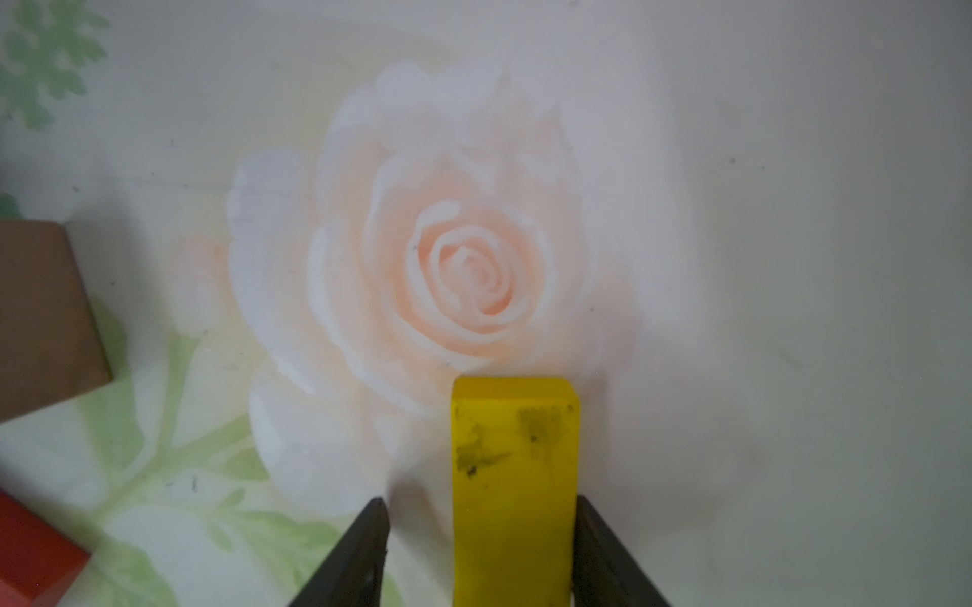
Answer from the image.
How much left-right adjustment before the fingers are lined up with the block at 515,473?
Answer: right by 9 mm
